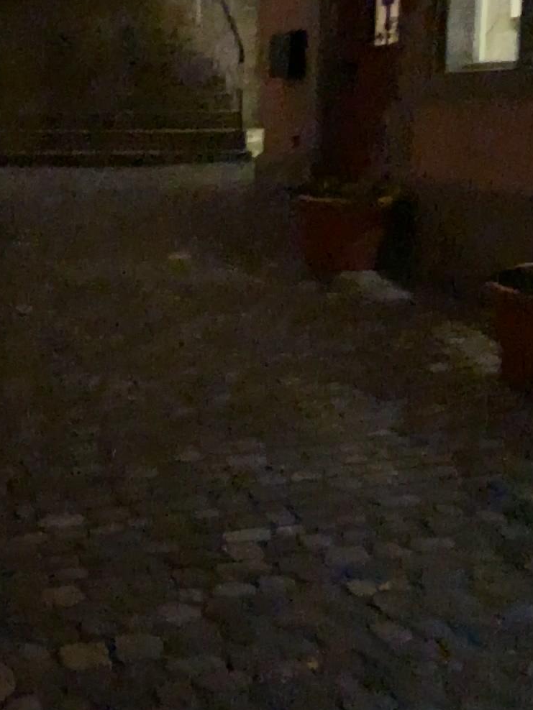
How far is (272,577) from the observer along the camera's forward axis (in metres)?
2.66

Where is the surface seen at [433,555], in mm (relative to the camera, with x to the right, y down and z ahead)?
(395, 477, 2781)

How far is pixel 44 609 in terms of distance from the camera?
2496 mm

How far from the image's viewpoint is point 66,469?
322 centimetres

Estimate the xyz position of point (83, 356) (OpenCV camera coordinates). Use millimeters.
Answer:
(-672, 5, 4184)

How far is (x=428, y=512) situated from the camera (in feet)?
9.89

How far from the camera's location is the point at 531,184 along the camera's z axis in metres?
4.80

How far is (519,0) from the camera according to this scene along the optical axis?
15.8 feet

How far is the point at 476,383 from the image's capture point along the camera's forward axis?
159 inches

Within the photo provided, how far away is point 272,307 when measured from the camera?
4837 millimetres

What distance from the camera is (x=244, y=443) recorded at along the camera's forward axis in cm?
344
